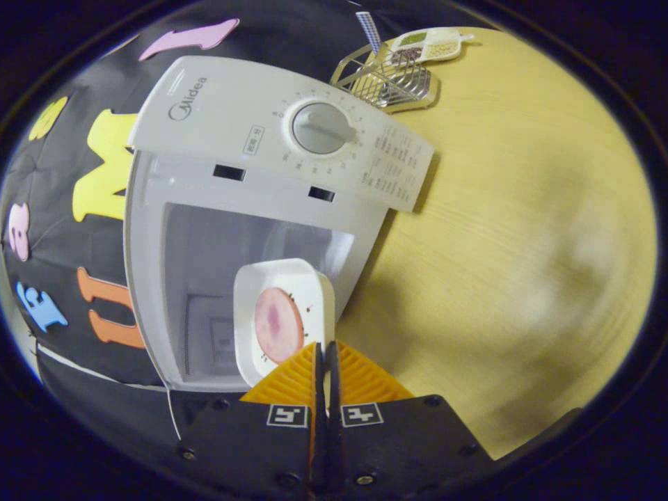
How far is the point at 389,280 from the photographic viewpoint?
218mm

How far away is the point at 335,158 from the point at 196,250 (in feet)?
1.060

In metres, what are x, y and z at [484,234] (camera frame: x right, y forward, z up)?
(0.119, 0.146, 0.015)

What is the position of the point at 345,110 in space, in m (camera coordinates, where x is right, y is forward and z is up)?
(0.009, 0.113, 0.099)

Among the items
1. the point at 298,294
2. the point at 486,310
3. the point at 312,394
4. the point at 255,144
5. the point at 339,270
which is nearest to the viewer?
the point at 312,394

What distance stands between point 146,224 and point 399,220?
22.4 cm

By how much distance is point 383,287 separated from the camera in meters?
0.222

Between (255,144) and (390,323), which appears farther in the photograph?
(390,323)

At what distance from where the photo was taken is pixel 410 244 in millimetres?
206

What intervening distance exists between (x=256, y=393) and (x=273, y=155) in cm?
13.6

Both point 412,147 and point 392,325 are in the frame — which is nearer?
point 412,147

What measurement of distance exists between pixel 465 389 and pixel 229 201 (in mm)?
236

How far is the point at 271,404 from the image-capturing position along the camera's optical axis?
60 mm

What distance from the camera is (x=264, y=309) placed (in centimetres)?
20.7

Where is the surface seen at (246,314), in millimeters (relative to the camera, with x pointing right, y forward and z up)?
(-97, 228, -81)

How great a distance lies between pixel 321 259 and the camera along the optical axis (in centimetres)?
24.9

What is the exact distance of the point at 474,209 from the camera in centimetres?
15.5

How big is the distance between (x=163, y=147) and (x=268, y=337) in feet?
0.654

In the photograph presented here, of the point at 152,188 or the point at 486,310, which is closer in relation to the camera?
the point at 152,188

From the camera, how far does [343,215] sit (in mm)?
192

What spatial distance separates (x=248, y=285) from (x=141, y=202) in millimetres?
151

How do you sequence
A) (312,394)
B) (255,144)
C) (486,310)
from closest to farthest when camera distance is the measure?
(312,394)
(255,144)
(486,310)

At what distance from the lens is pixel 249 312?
0.746 ft
